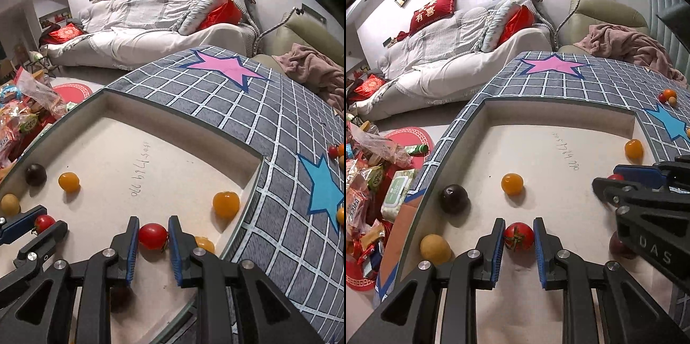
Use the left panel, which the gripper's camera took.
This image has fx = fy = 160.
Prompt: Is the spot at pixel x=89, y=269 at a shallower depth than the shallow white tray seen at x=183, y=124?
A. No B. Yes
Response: B

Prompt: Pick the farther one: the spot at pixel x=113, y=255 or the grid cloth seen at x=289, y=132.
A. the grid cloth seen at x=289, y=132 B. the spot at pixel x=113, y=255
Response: A

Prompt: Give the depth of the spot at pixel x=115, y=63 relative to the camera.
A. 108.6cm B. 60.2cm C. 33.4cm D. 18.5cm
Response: A

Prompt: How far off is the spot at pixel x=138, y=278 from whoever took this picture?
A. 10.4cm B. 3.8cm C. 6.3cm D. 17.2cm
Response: A

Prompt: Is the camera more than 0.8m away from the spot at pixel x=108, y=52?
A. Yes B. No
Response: A

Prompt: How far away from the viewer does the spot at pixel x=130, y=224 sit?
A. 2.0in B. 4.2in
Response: B

